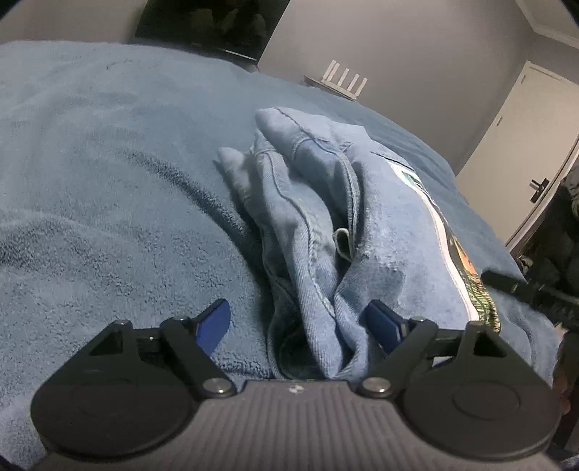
For point (165, 63) and point (164, 444), how much farther from the camera is the first (millimetres)? Answer: 344
From where the camera stands, is point (162, 346) or point (519, 166) closer? Answer: point (162, 346)
So how far away from us is point (275, 36) in this picture (millimetres)? Answer: 1247
Which is more close to camera, point (264, 373) or point (200, 373)? Answer: point (200, 373)
Estimate the distance that separates point (200, 373) and point (164, 444). [millimetres] Answer: 28
Any idea how far point (519, 166) is from point (264, 373) (millimetres)? Answer: 2643
